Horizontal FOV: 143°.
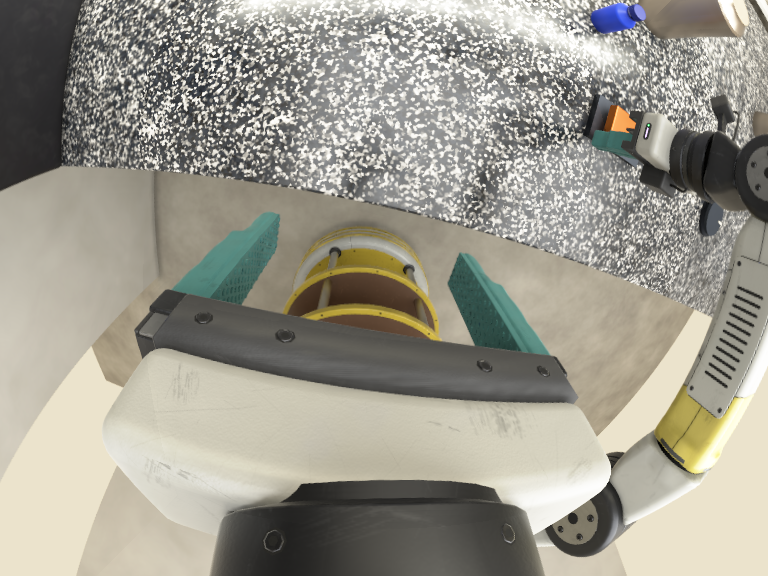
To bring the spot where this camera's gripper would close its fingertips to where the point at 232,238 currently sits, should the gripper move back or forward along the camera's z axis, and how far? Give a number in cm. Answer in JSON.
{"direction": "back", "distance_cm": 5.7}

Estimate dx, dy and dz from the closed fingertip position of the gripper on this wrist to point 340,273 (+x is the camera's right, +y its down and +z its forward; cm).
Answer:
(-12.6, -2.2, 76.8)

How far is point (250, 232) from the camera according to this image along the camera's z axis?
13.5 cm

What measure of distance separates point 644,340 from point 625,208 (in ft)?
7.689

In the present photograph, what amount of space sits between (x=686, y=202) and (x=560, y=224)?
0.353 meters

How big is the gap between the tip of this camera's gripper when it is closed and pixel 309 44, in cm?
29.9

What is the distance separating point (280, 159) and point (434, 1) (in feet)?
0.942

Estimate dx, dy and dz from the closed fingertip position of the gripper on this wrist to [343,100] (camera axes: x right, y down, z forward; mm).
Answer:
(-39, -204, 138)

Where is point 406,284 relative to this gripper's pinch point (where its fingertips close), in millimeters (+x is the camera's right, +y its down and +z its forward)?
(82, 12, 799)

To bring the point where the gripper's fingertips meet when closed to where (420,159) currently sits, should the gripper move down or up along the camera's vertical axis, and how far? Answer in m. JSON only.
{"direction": "up", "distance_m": 0.140}

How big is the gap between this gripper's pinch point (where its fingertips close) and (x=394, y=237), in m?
1.108

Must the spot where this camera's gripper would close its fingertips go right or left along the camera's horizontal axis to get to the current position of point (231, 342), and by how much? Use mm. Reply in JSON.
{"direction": "left", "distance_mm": 23}

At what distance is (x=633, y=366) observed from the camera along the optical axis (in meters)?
2.019

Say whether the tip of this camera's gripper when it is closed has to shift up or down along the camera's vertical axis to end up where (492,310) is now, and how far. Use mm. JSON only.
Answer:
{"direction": "down", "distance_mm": 33}

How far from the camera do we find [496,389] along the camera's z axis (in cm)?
6.8

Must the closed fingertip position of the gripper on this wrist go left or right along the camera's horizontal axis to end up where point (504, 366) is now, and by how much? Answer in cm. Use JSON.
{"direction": "right", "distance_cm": 4.2}

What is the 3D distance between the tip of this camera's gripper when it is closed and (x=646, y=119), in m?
0.301

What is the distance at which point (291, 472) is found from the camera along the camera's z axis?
3.9cm

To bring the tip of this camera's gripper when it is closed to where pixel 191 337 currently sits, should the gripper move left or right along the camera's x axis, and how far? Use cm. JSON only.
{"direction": "left", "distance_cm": 3.2}

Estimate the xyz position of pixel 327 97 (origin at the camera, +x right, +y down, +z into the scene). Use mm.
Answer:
(-69, -231, 319)
